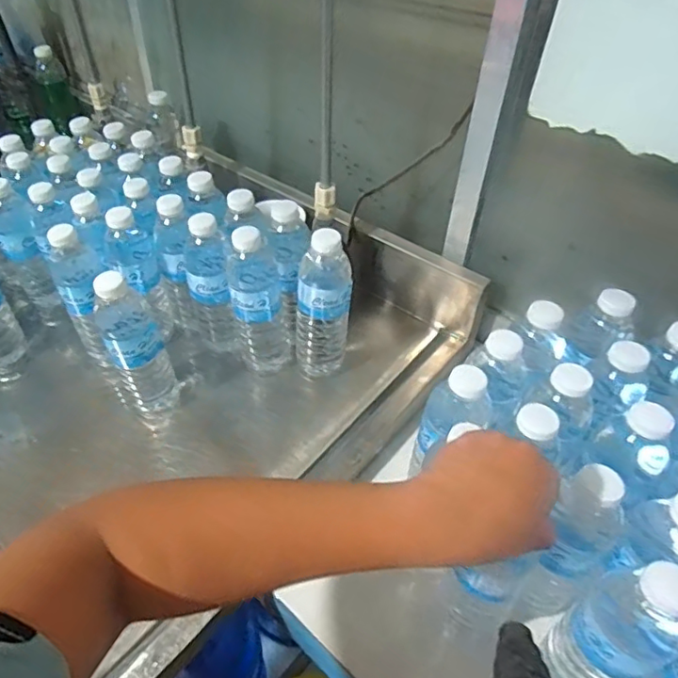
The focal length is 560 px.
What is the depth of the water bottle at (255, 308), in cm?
67.0
